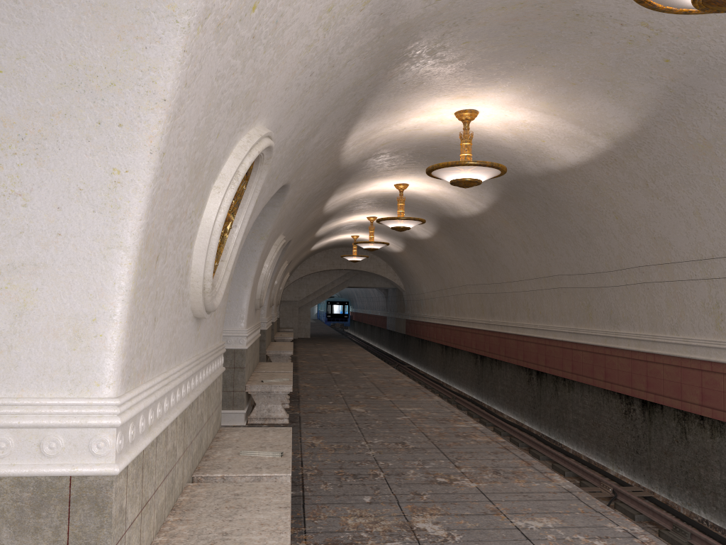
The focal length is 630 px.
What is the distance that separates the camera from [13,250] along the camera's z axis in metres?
2.14

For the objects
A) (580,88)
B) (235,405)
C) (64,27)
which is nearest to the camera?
(64,27)

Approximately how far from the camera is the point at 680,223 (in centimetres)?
755

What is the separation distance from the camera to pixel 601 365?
401 inches

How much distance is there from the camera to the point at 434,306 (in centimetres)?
2226

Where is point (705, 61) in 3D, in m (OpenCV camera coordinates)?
(2.93, -1.81, 5.39)

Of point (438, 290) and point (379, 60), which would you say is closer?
point (379, 60)

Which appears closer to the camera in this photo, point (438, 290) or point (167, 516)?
point (167, 516)

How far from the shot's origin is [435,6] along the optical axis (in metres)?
4.56

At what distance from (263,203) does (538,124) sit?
400cm

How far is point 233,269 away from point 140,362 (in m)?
2.98

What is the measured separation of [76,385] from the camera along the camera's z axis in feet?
7.13

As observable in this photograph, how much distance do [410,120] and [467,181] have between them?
107cm

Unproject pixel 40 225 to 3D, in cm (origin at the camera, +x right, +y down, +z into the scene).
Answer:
(-110, -16, 214)

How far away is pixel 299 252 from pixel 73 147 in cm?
1684

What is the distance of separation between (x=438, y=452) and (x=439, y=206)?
820 centimetres

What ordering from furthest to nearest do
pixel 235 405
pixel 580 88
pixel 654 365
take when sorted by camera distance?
pixel 654 365
pixel 235 405
pixel 580 88

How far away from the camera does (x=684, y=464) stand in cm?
815

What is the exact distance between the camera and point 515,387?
14401 millimetres

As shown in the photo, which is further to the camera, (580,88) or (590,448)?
(590,448)

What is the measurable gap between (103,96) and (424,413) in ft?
25.7

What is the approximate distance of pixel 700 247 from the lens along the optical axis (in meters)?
7.40

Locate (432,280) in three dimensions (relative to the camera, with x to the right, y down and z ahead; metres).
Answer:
(2.37, 0.28, 21.52)
